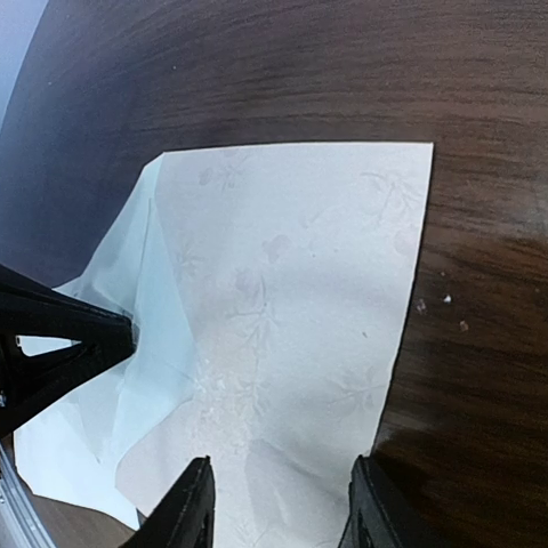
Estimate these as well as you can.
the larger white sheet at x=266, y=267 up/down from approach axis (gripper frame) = 1.6 in up.
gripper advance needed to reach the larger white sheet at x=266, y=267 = 1.9 in.
